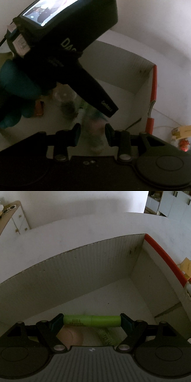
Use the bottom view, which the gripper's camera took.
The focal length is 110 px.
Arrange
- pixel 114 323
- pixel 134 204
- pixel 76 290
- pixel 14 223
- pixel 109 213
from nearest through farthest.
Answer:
pixel 114 323 < pixel 76 290 < pixel 109 213 < pixel 14 223 < pixel 134 204

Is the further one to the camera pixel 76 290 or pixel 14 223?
pixel 14 223

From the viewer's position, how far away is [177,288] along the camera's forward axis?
0.109 metres

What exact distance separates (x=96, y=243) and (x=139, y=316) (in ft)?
0.469

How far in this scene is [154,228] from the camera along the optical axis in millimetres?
330

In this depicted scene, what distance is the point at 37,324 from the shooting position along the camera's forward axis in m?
0.090

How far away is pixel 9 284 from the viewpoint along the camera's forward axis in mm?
100

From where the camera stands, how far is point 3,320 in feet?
0.451

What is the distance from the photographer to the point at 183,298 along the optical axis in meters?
0.103

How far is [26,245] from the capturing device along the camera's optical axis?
0.278 m

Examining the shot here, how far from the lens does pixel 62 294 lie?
166 millimetres

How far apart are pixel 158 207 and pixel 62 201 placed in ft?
7.444

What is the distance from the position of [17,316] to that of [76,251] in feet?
0.506

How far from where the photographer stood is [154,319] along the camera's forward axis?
0.179 m

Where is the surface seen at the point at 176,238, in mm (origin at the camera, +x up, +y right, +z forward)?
(187, 321, 314)

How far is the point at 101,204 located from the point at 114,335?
1.116 metres

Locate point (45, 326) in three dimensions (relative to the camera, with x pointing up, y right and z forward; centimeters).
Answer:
(-3.6, -4.4, 8.7)

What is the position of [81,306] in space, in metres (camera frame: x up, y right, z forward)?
(-0.036, -0.024, 0.190)

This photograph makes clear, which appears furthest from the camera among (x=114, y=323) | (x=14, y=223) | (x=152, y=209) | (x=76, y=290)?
(x=152, y=209)

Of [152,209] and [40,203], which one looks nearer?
[40,203]

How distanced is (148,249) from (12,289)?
19.0 cm

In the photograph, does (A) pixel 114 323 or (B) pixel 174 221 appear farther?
(B) pixel 174 221

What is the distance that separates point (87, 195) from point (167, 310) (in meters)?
1.055
